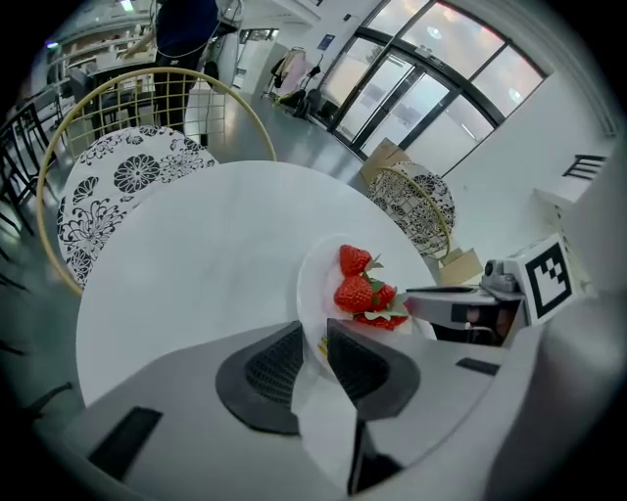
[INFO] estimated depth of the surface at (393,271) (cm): 21.1
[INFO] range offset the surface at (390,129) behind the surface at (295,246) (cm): 230.1
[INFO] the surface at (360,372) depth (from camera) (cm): 6.7
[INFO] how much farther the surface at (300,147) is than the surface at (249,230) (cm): 206.3
